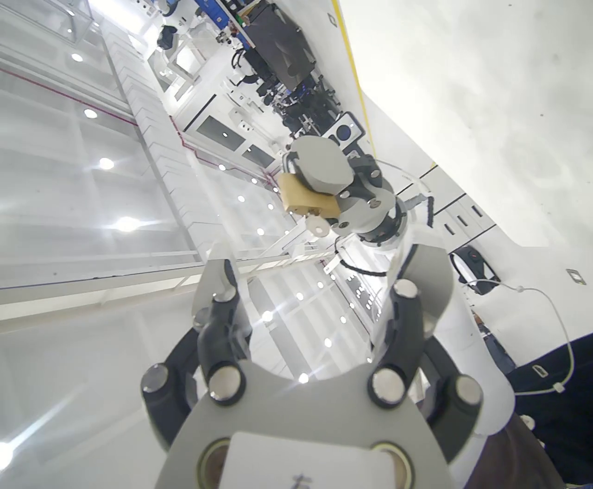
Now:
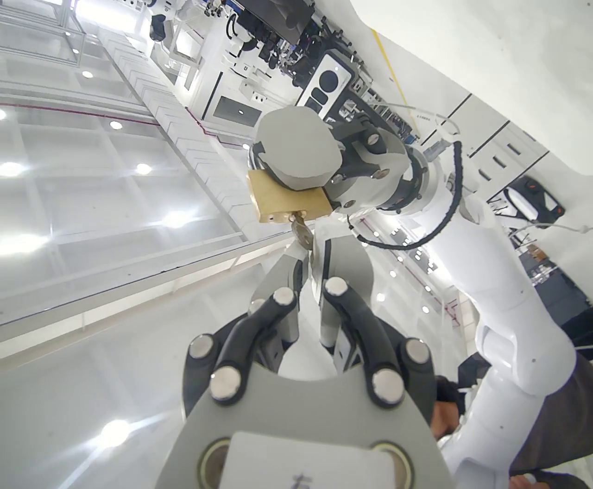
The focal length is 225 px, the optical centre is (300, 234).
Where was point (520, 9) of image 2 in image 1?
[491, 106]
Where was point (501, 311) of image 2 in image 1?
[450, 351]
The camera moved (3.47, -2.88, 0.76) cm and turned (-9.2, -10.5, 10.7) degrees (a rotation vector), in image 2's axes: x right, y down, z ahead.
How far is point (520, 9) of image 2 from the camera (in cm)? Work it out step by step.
In image 1: (491, 106)
Lens distortion: too large to triangulate
Estimated depth ≈ 19.3 cm
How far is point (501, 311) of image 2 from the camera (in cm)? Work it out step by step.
In image 1: (450, 351)
Lens distortion: too large to triangulate
Estimated depth ≈ 28.3 cm
